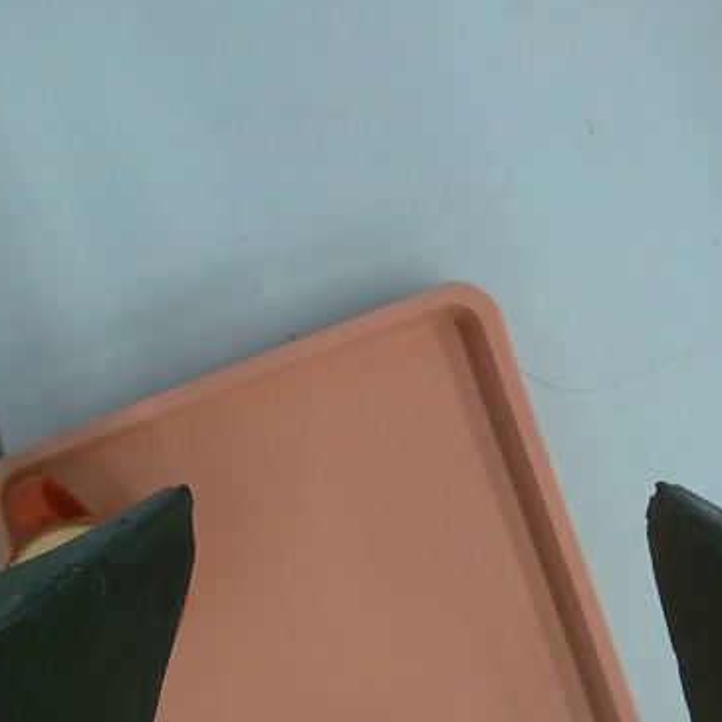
The orange tray seen at (397, 701) is located 21 cm from the end effector's fingertips.
